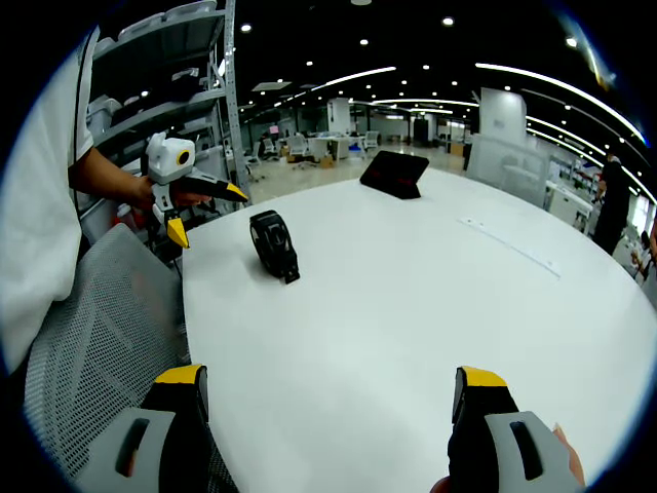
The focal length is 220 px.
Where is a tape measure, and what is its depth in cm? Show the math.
Pixel: (270, 235)
Endpoints: (261, 212), (288, 283)
Size in pixels = √((288 − 261)² + (283 − 212)²) = 76 px
True size ≈ 10.9 cm
Distance = focal length × true size / size in pixels = 220 × 10.9 / 76 = 31.6 cm
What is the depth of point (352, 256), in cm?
34.7
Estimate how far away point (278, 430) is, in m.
0.14
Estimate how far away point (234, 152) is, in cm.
85.6
